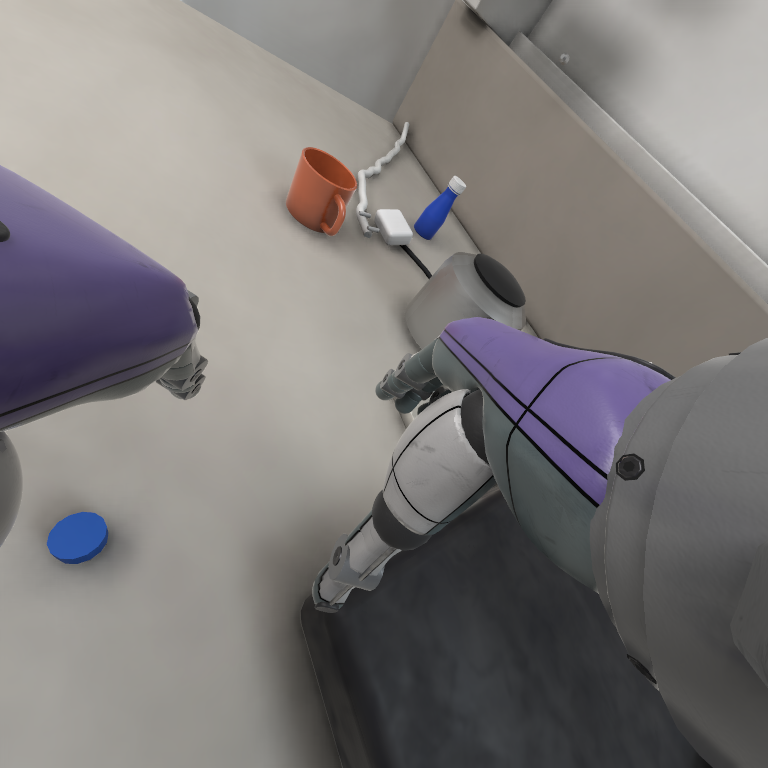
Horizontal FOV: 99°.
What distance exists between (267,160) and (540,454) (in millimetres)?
678

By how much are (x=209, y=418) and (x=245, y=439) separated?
3.6 centimetres

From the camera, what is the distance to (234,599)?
23.3cm

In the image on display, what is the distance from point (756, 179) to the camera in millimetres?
618

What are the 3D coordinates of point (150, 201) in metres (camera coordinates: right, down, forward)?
(-0.271, -0.211, 0.377)

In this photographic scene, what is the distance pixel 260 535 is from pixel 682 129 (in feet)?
3.504

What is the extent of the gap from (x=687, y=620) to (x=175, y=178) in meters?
0.567

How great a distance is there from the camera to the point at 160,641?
0.203 m

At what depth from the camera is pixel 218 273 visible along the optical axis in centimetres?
37.7

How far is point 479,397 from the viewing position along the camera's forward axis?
8.9 cm

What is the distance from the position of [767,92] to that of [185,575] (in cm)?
113.8

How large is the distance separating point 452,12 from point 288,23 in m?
0.461

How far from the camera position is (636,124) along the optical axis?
0.740 metres

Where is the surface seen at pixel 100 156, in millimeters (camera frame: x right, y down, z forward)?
(-324, -260, 372)

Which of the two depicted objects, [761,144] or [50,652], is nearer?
[50,652]

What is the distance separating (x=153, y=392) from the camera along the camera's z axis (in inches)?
10.81

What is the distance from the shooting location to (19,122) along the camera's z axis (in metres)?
0.338

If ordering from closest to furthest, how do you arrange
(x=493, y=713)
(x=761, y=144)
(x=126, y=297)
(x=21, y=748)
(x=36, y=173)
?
(x=126, y=297) < (x=21, y=748) < (x=493, y=713) < (x=36, y=173) < (x=761, y=144)

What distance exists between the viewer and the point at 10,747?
0.158 metres

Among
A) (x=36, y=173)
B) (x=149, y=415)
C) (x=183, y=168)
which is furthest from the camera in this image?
(x=183, y=168)

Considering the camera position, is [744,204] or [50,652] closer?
[50,652]

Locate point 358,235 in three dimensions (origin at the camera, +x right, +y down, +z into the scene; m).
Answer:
(-0.047, -0.272, 0.597)

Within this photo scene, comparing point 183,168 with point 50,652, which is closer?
point 50,652
